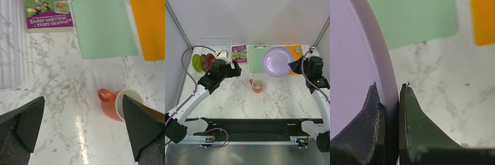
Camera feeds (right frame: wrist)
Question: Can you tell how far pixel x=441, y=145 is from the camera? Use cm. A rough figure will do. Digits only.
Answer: 8

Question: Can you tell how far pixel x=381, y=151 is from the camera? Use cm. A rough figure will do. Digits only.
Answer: 7

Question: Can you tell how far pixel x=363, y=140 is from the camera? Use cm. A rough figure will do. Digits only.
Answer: 8

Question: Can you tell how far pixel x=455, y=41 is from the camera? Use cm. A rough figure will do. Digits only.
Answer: 42

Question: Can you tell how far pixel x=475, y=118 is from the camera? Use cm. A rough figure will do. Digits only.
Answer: 40

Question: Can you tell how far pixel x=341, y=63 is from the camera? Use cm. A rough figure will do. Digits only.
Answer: 17

